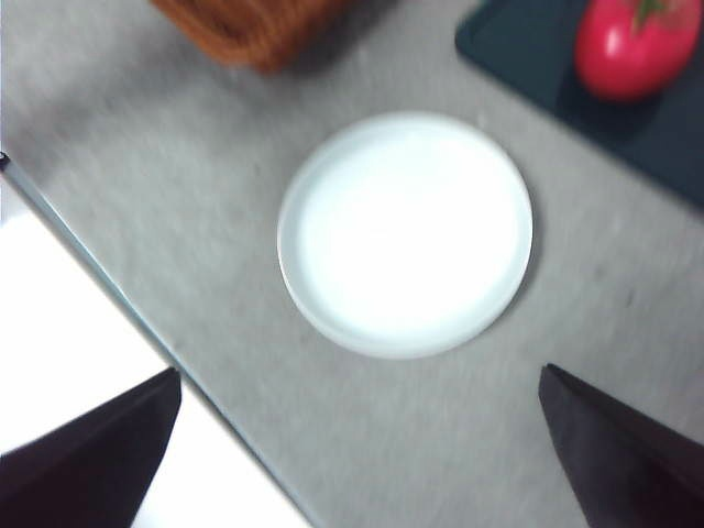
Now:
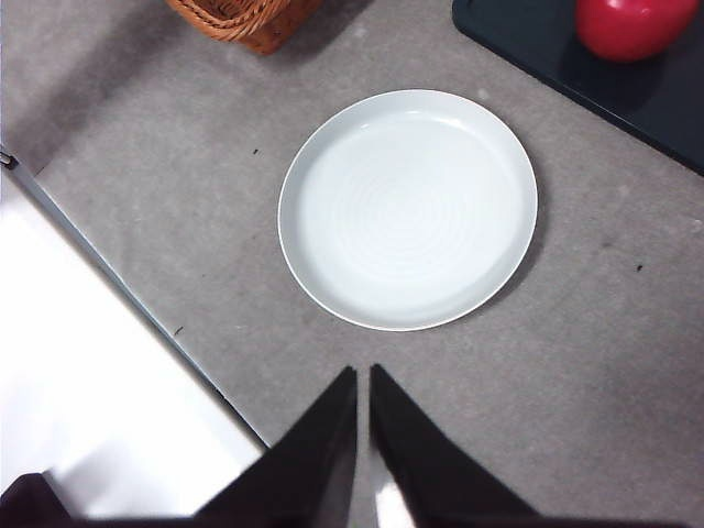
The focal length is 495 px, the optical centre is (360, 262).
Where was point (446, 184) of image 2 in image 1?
[443, 209]
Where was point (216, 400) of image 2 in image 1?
[213, 417]
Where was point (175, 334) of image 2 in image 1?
[175, 348]
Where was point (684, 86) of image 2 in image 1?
[679, 120]
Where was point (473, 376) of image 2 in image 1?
[466, 401]
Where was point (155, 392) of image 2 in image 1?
hidden
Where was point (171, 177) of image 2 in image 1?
[173, 192]
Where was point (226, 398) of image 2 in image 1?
[223, 415]
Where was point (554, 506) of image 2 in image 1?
out of view
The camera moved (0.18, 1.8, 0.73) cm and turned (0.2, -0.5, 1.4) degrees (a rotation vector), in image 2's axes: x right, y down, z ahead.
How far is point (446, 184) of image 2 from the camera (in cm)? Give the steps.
In image 1: (443, 209)
Lens distortion: small
Without the rotation = (443, 209) rotated by (-0.2, 0.5, -1.4) degrees = (446, 209)
Disparity in y = 209 - 184 = 25 px
Pixels from centre = 209 - 262 = -53 px
Depth = (focal length * move down - pixels from centre * move ahead) / disparity = (495 * 1.8 - (-53) * 0.73) / 25 = (891 - (-38.69)) / 25 = 929.69 / 25 = 37.2 cm
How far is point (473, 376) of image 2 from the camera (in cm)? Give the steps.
In image 1: (466, 401)
Lens distortion: small
Without the rotation = (466, 401) rotated by (-0.2, 0.5, -1.4) degrees = (474, 400)
Disparity in y = 400 - 376 = 24 px
Pixels from centre = 400 - 262 = 138 px
Depth = (focal length * move down - pixels from centre * move ahead) / disparity = (495 * 1.8 - 138 * 0.73) / 24 = (891 - 100.74) / 24 = 790.26 / 24 = 32.9 cm
